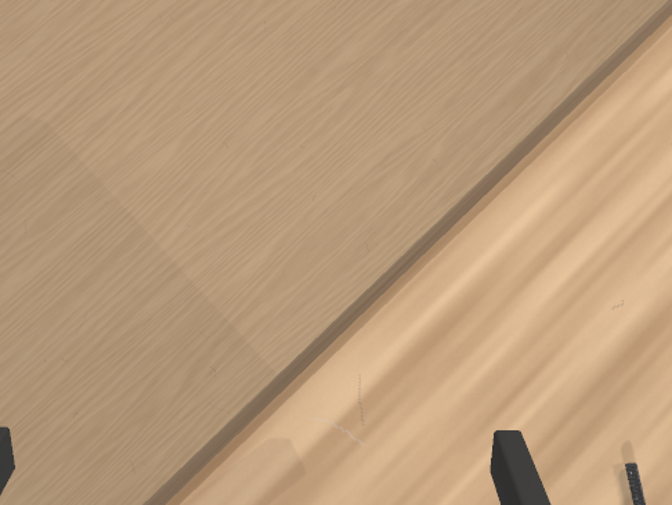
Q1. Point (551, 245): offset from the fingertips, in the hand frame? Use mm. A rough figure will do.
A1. Right: 72 millimeters, up: 15 millimeters, forward: 62 millimeters

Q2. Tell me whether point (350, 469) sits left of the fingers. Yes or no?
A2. No

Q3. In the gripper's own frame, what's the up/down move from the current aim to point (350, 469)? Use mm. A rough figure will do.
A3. Down: 29 millimeters

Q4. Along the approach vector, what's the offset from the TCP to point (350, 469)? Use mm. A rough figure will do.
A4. About 30 millimeters

